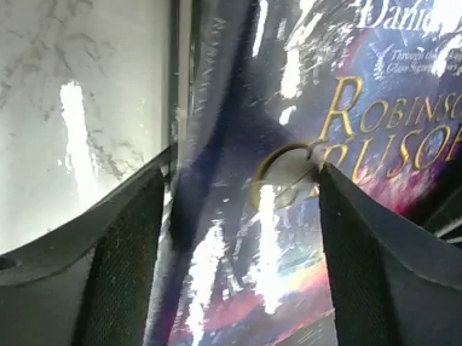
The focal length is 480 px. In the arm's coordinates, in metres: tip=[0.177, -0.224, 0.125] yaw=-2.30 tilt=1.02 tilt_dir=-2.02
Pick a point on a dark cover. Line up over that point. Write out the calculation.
Dark cover: at (361, 51)
Going straight down, the gripper lands at: (237, 166)
Gap right in the picture: about 0.025 m
Gap up in the picture: about 0.037 m
Picture right, in the arm's axes = (cos(yaw), sin(yaw)) = (cos(-2.30), sin(-2.30)) = (-0.666, -0.746)
Picture up, in the arm's axes = (-sin(yaw), cos(yaw)) = (0.746, -0.666)
Move = gap right * picture right + gap up * picture up = 0.025 * (-0.666, -0.746) + 0.037 * (0.746, -0.666) = (0.011, -0.043) m
Goal = tip + move = (0.177, -0.224) + (0.011, -0.043) = (0.188, -0.267) m
Length of the move = sqrt(0.011^2 + (-0.043)^2) = 0.044 m
Lined up before the move (within 0.02 m)? 0.044 >= 0.02, so no
